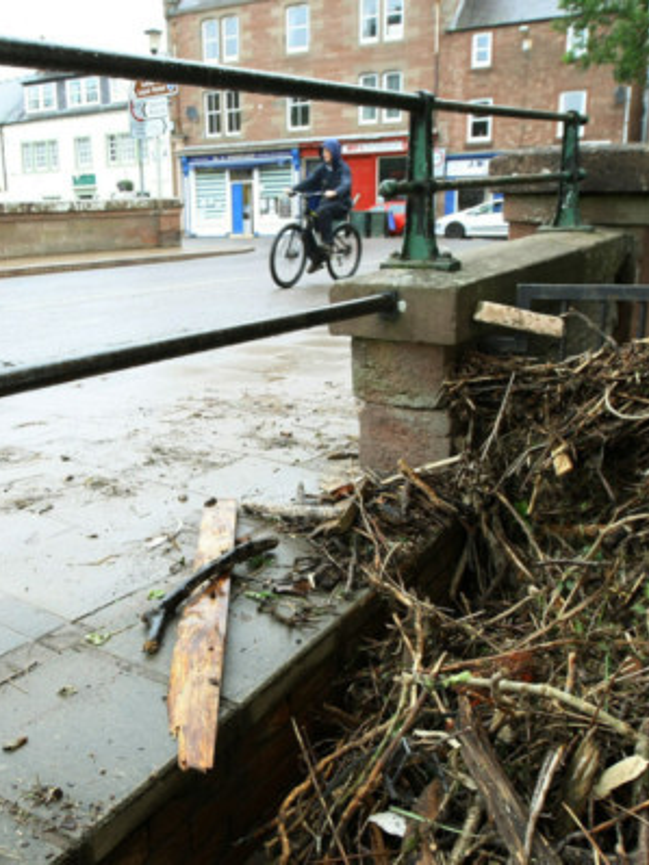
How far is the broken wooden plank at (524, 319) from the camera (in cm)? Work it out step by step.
Edges: (475, 311), (565, 329)
Real span: about 30.5 cm
Span in pixels = sqrt((565 - 475)^2 + (329 - 311)^2) = 92 px
Focal length: about 890 px
Depth = focal length * real span / span in pixels = 890 * 30.5 / 92 = 295.1 cm
